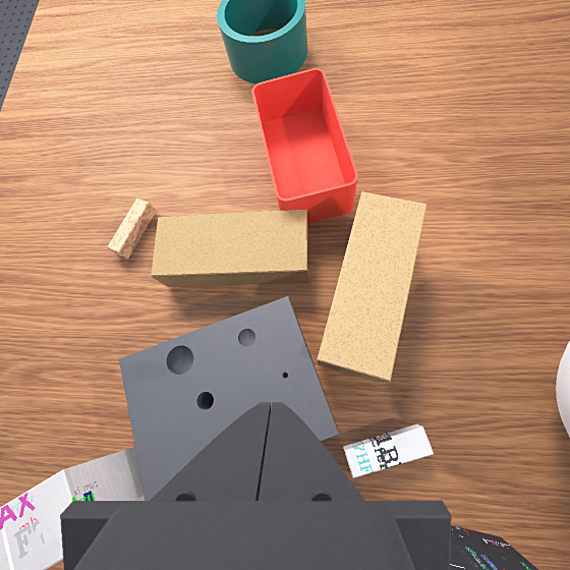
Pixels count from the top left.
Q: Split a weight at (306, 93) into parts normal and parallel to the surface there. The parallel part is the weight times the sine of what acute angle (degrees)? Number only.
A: 90
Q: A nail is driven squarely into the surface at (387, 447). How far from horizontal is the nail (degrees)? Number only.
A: 90
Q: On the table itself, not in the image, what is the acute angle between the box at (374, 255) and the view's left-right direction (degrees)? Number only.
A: 73
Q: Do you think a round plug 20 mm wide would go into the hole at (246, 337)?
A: no
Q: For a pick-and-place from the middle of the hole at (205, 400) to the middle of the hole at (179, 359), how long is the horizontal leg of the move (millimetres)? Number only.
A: 35
